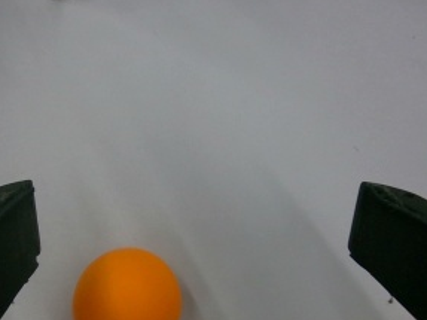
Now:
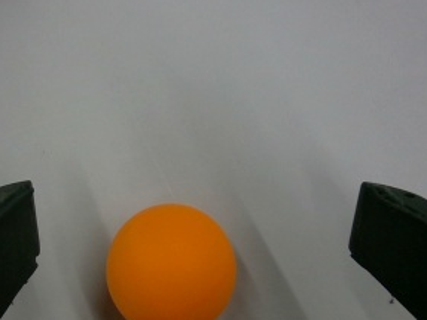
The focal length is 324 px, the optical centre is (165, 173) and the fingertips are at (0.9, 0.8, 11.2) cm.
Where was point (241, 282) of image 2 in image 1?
[187, 313]
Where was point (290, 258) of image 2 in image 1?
[233, 289]
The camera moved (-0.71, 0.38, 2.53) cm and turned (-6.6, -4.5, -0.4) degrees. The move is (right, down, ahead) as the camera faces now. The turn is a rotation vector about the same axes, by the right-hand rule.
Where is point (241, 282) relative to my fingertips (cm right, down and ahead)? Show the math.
In image 1: (187, 313)
Lens distortion: small
With the camera's turn undone = (187, 313) rotated by (6.6, 4.5, 0.4) degrees = (211, 272)
Disparity in x = 211 - 241 = -30 px
Pixels from centre = 211 - 165 = 46 px
Depth = (focal length * move right - pixels from centre * move ahead) / disparity = (324 * (-0.71) - 46 * 2.53) / (-30) = (-230.04 - 116.38) / (-30) = -346.42 / (-30) = 11.5 cm
Right of the camera = (x - centre x) * depth / focal length = (241 - 165) * 11.5 / 324 = 2.7 cm
Down from the camera = (y - centre y) * depth / focal length = (282 - 173) * 11.5 / 324 = 3.9 cm
Offset = (right, down, depth) - fingertips = (2.7, 3.9, 11.5) - (0.9, 0.8, 11.2) = (1.8, 3.1, 0.3) cm
Would closing now pinch that exact spot? no
